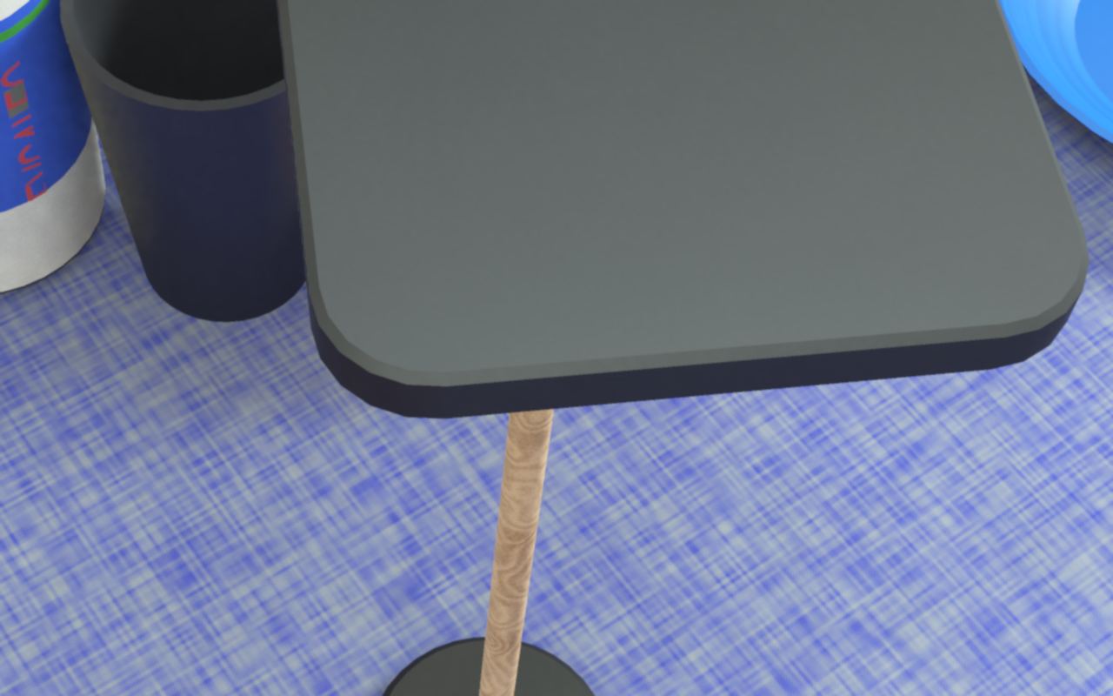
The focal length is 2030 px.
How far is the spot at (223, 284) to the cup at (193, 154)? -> 2.4 inches.
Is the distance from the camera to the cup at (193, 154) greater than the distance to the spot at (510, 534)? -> Yes.
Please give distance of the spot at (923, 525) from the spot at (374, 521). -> 5.5 inches.
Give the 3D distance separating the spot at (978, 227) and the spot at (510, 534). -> 7.2 inches.
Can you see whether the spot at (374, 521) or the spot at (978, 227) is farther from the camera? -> The spot at (374, 521).
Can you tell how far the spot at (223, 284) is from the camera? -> 20.6 inches.
